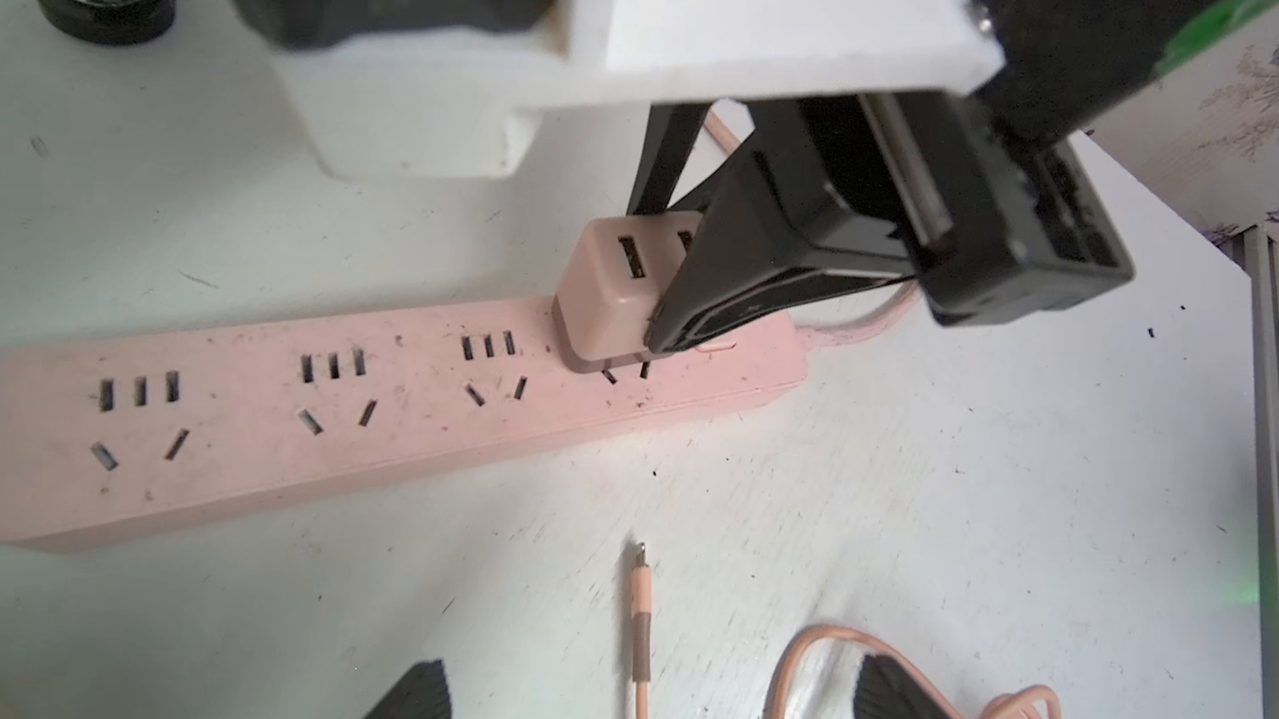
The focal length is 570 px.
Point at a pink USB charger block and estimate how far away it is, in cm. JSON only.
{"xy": [617, 295], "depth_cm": 14.5}
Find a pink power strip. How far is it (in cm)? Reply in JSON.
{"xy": [248, 436], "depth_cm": 14.5}
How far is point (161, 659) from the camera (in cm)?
14.3
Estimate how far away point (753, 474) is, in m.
0.220
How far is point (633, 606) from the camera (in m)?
0.181
